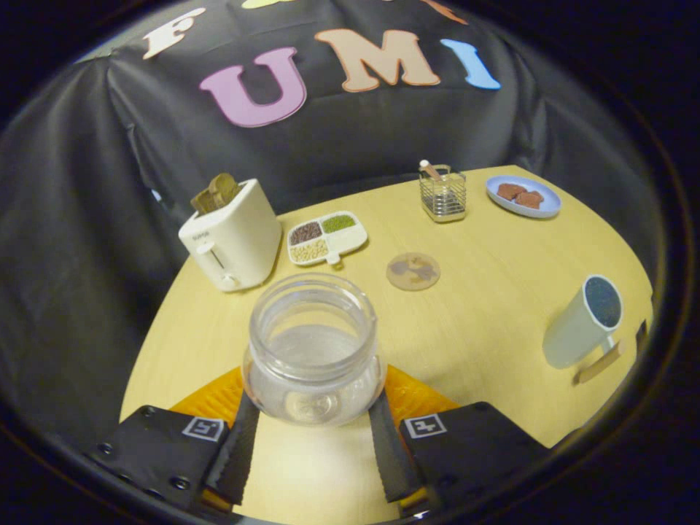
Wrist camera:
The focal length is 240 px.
**Question:** Of the spot at pixel (397, 102) and the spot at pixel (198, 336), which sits deeper in the scene?
**Answer:** the spot at pixel (397, 102)

**Question:** distance the spot at pixel (137, 243) and the spot at pixel (198, 336)
[mm] Roughly is fine. Say it as you would aloud.
**Answer:** four hundred thirty-seven millimetres

**Question:** Is the spot at pixel (405, 317) farther from the camera than the spot at pixel (137, 243), or is it the other way around?
**Answer:** the spot at pixel (137, 243)

